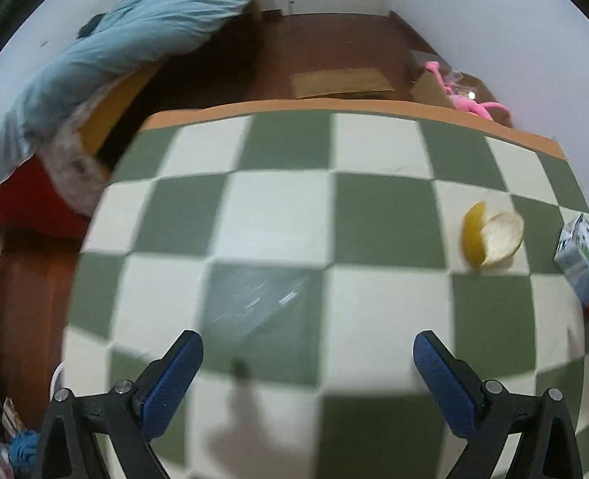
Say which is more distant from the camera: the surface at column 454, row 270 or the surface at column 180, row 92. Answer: surface at column 180, row 92
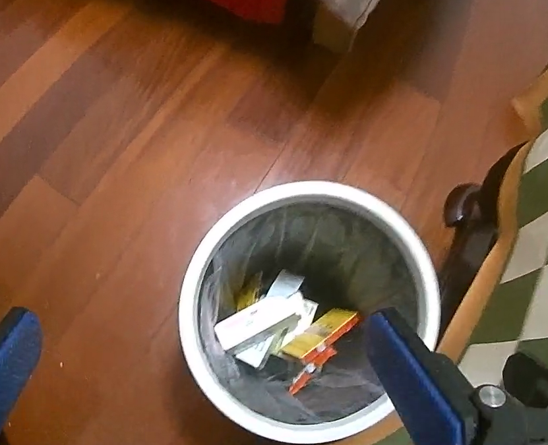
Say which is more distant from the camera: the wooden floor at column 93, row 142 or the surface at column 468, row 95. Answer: surface at column 468, row 95
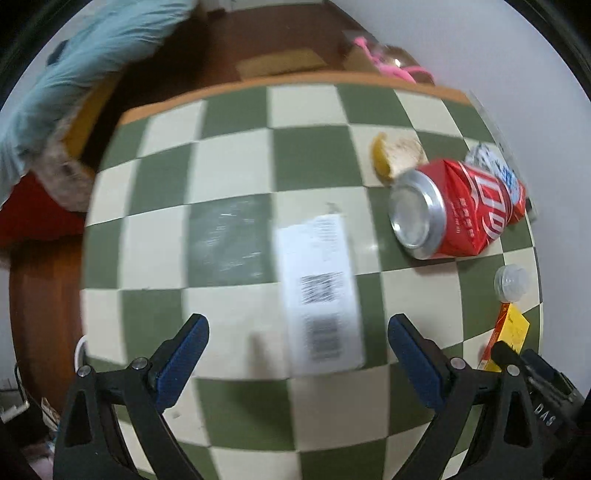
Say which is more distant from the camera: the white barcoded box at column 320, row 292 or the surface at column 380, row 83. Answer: surface at column 380, row 83
